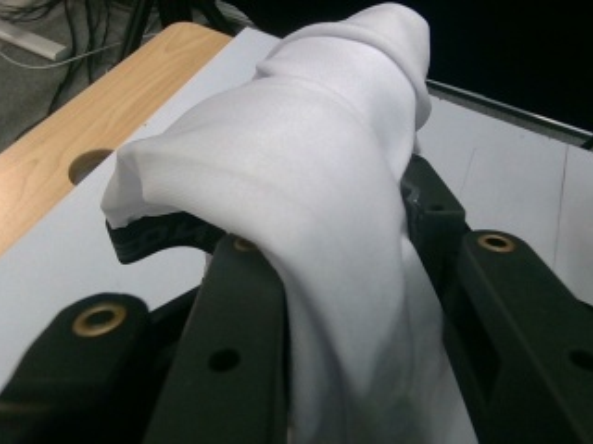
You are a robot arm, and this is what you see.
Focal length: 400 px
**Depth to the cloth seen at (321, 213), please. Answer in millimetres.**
Roughly 76 mm.

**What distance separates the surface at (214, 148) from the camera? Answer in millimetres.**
Its depth is about 84 mm.

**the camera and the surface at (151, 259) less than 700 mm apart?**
Yes.

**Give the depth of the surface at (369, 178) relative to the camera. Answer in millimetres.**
86 mm from the camera.

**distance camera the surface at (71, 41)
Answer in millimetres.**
About 1562 mm from the camera.

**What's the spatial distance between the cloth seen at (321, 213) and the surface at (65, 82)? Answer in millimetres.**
Straight line: 1648 mm.

